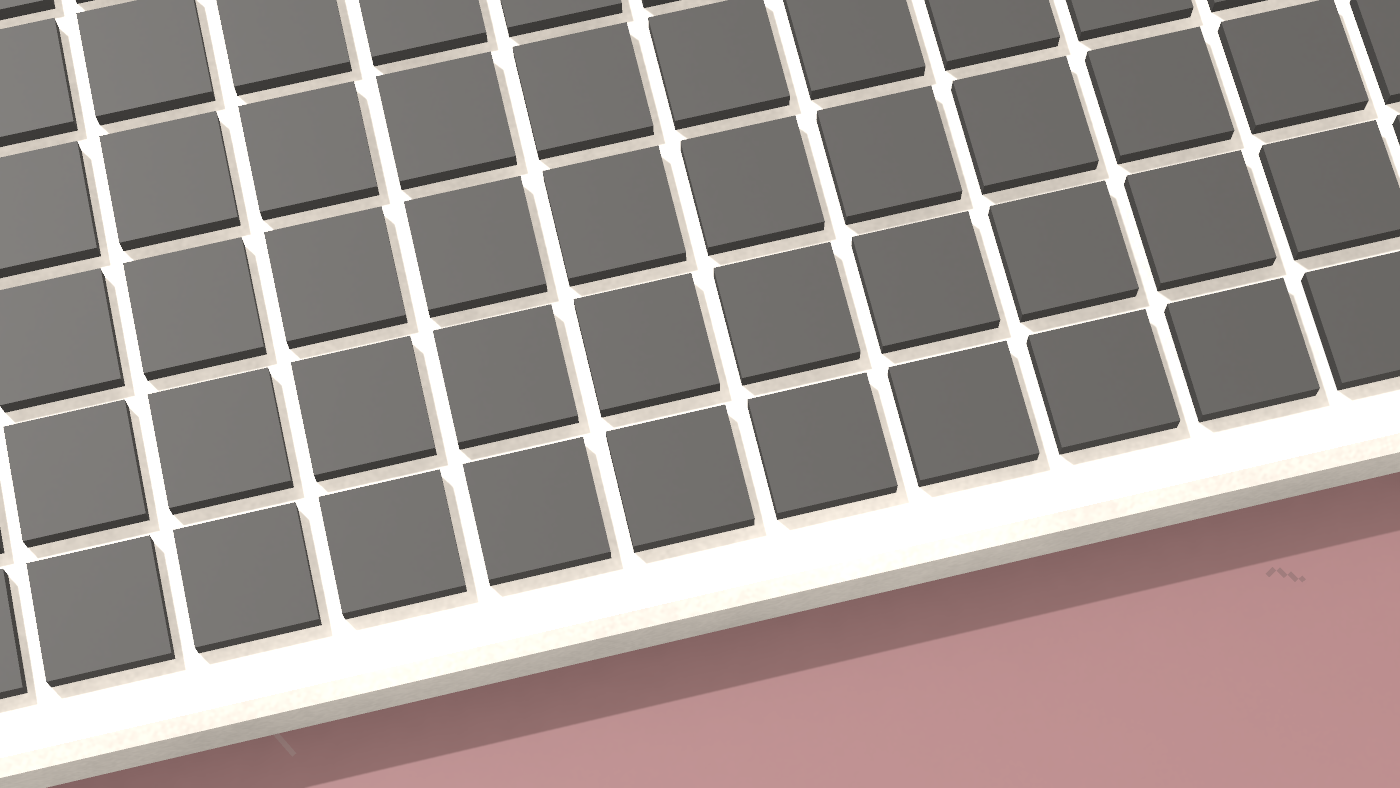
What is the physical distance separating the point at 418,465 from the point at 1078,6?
11.0 centimetres

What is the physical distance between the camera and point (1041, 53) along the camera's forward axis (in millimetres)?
397

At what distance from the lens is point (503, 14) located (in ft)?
1.310

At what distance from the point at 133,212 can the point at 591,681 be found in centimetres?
8.7

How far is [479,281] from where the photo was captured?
1.255 feet

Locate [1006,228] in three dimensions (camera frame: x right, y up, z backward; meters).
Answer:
(0.041, 0.022, -0.385)

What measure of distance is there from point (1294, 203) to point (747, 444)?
0.080 meters

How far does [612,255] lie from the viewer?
1.259ft

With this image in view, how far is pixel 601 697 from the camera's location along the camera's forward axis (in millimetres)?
381

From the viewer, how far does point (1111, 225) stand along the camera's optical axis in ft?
1.264

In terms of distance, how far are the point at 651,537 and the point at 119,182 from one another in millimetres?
87

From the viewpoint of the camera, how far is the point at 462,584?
36.9 cm

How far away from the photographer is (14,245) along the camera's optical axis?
1.261 feet

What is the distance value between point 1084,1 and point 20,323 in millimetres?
150

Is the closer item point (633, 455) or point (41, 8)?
point (633, 455)

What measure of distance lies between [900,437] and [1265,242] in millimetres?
56

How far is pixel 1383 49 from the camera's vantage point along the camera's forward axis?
0.394 m

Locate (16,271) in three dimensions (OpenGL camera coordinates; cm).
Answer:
(-9.1, 1.6, -38.5)

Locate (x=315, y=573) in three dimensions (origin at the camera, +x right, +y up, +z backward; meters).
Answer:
(-0.049, -0.023, -0.372)
